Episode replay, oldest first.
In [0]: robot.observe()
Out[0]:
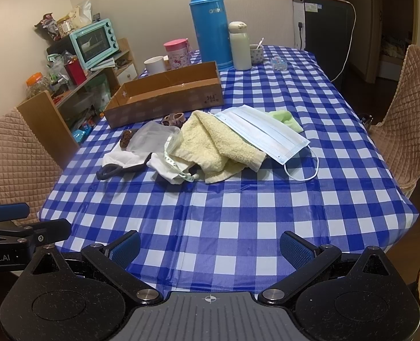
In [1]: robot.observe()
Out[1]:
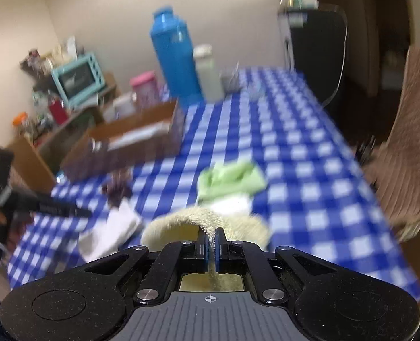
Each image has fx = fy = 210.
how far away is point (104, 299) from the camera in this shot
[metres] 0.049 meters
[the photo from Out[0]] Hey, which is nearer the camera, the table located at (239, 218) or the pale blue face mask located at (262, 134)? The table
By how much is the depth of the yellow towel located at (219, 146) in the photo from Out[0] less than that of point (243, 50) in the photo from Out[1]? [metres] 0.838 meters
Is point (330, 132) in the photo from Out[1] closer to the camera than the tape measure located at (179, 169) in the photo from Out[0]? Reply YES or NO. NO
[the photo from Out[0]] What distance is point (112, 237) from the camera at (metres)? 0.327 meters
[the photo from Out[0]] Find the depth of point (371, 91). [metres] 1.947 meters
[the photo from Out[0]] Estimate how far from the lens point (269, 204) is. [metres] 0.325 meters
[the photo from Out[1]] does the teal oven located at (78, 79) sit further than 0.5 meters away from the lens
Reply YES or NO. YES
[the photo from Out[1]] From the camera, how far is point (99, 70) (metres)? 1.327 meters
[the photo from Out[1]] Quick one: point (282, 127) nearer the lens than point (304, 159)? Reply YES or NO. NO
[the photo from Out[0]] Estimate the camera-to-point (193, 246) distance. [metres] 0.296 meters
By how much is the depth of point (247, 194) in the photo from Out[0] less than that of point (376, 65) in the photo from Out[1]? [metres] 1.450 meters
